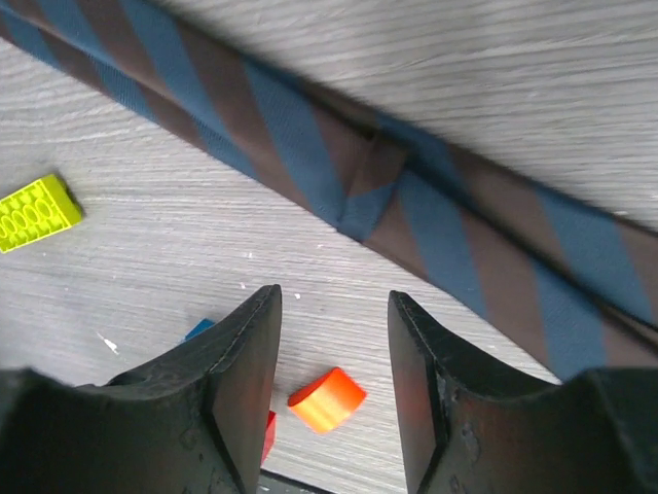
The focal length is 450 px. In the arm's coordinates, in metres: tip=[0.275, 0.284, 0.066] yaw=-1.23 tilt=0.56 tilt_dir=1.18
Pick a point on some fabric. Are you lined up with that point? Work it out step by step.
Fabric: at (602, 295)
Where the gripper would land: (376, 245)
Gap right in the image: about 0.085 m
Gap up in the image: about -0.007 m
Image right, in the arm's axes = (cos(yaw), sin(yaw)) = (cos(-1.23), sin(-1.23)) = (0.334, -0.942)
Image up, in the arm's axes = (-sin(yaw), cos(yaw)) = (0.942, 0.334)
Move = gap right * image right + gap up * image up = 0.085 * (0.334, -0.942) + (-0.007) * (0.942, 0.334) = (0.022, -0.082) m
Goal = tip + move = (0.275, 0.284) + (0.022, -0.082) = (0.297, 0.202) m
Length of the move = sqrt(0.022^2 + (-0.082)^2) = 0.085 m
Lined up (within 0.02 m)? 0.085 >= 0.02, so no
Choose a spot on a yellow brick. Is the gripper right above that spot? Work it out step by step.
Yellow brick: at (37, 211)
Where the gripper would land: (376, 245)
Gap right in the image: about -0.222 m
Gap up in the image: about -0.026 m, after correcting for the viewing angle (in raw pixels, the point is above the landing spot)
Image right, in the arm's axes = (cos(yaw), sin(yaw)) = (cos(-1.23), sin(-1.23)) = (0.334, -0.942)
Image up, in the arm's axes = (-sin(yaw), cos(yaw)) = (0.942, 0.334)
Move = gap right * image right + gap up * image up = -0.222 * (0.334, -0.942) + (-0.026) * (0.942, 0.334) = (-0.099, 0.200) m
Goal = tip + move = (0.275, 0.284) + (-0.099, 0.200) = (0.176, 0.484) m
Length of the move = sqrt((-0.099)^2 + 0.200^2) = 0.223 m
Lined up (within 0.02 m)? 0.223 >= 0.02, so no
